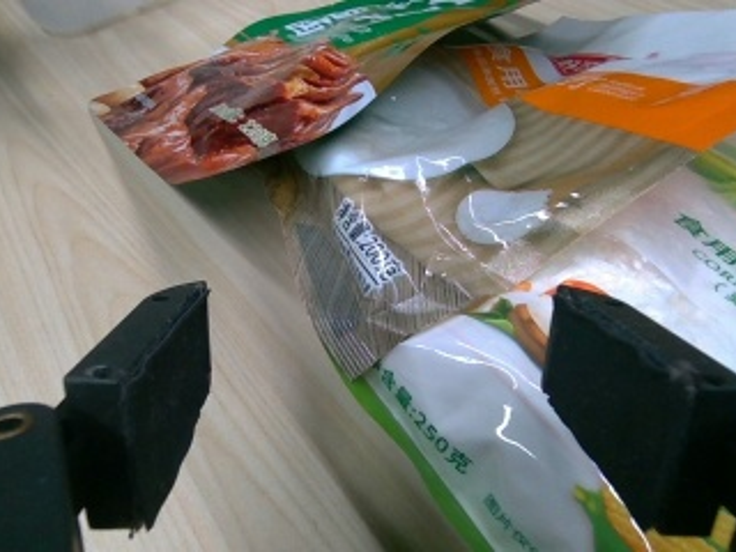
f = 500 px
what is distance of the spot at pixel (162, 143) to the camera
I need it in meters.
0.191 meters.
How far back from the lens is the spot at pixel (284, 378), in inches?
6.4 inches.
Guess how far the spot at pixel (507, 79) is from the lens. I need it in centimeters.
22.5 centimeters.
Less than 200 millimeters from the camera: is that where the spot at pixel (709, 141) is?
Yep.
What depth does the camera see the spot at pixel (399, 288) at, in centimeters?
13.6 centimeters.
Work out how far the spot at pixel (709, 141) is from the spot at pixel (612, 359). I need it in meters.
0.095 meters.
